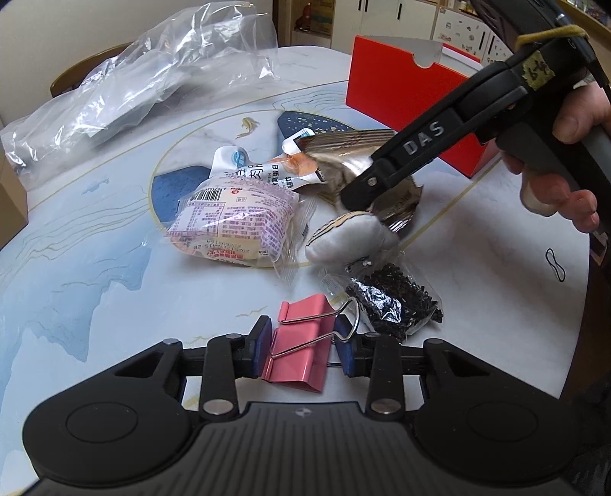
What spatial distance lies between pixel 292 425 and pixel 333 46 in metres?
2.89

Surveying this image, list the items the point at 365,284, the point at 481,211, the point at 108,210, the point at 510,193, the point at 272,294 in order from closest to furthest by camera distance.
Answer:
the point at 365,284 → the point at 272,294 → the point at 108,210 → the point at 481,211 → the point at 510,193

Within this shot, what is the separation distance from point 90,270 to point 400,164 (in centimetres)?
23.3

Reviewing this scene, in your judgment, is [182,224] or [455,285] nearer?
[182,224]

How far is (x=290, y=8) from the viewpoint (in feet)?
7.05

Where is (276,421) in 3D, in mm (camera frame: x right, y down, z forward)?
(-6, 37, 57)

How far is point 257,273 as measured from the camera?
19.4 cm

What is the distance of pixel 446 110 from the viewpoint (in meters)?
0.11

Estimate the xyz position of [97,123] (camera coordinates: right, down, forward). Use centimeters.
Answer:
(-24.8, -16.0, 25.5)

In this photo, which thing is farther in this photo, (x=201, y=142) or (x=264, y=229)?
(x=201, y=142)

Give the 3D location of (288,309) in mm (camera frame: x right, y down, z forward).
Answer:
(-8, 29, 155)

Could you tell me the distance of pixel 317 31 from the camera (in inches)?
85.35

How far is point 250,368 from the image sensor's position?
9.6 centimetres

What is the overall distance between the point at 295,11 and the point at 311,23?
0.29 m

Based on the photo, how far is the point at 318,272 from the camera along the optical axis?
0.642 ft

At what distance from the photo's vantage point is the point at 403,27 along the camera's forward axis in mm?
1538

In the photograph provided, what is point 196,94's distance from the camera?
1.121 ft

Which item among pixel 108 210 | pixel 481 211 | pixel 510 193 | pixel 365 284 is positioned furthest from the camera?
pixel 510 193

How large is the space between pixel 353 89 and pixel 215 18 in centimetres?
21.3

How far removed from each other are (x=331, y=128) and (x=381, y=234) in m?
0.22

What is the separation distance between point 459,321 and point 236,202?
17.2cm

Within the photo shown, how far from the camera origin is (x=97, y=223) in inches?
8.44

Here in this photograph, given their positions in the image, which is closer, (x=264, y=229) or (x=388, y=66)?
(x=264, y=229)
